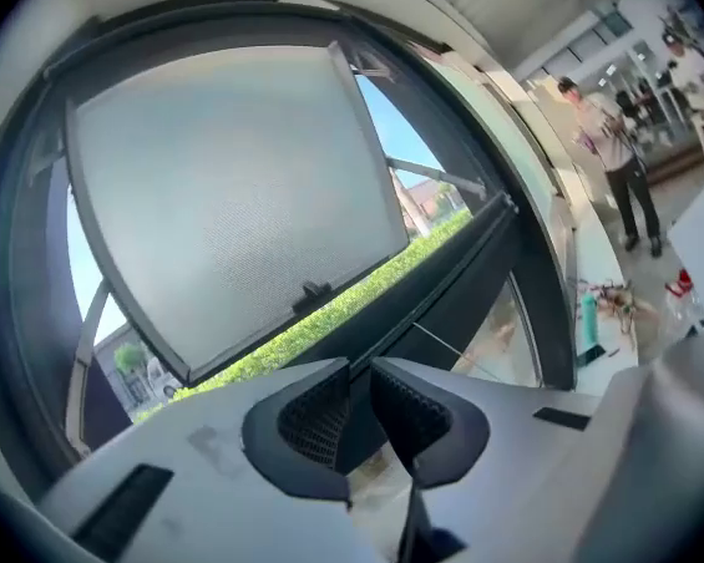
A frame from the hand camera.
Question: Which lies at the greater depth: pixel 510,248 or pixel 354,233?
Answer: Pixel 354,233

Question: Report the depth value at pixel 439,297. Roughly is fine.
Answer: Approximately 18 cm

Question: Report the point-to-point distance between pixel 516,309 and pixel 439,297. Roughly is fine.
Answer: Approximately 53 cm

